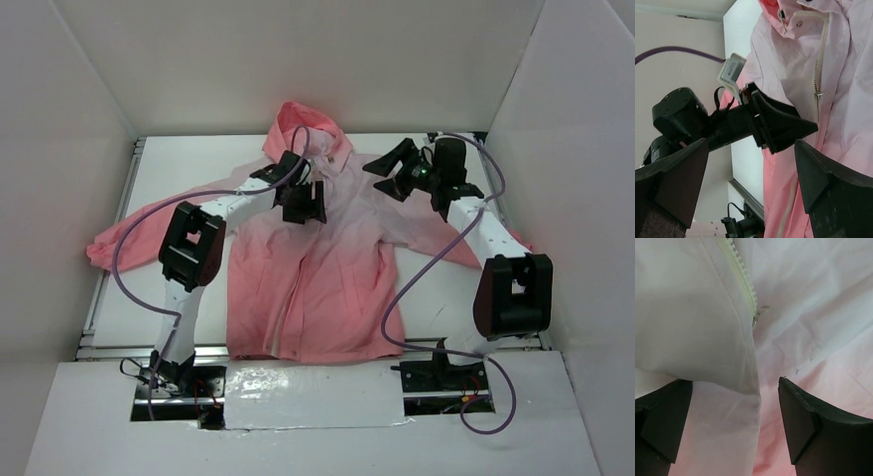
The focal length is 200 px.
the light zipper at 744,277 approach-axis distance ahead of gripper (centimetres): 3.0
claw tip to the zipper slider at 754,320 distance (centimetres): 4.8
